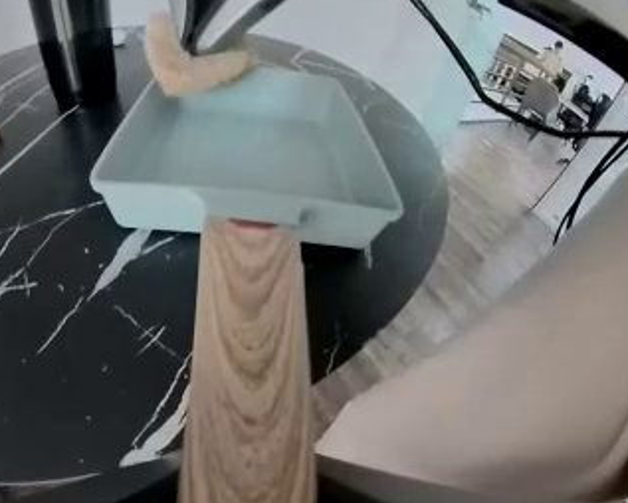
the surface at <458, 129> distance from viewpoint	282.2 centimeters
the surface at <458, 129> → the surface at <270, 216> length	324.4 centimeters
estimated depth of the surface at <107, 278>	12.4 centimeters
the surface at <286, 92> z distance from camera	26.0 centimeters
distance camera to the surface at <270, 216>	14.5 centimeters
